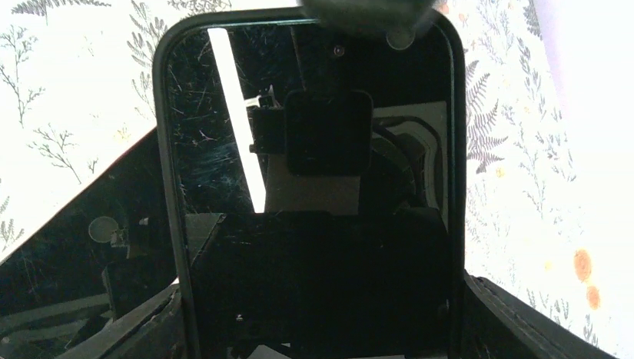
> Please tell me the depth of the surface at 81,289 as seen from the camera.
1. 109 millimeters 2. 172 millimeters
2
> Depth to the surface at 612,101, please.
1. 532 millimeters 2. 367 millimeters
2
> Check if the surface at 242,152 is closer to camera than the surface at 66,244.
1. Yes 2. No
1
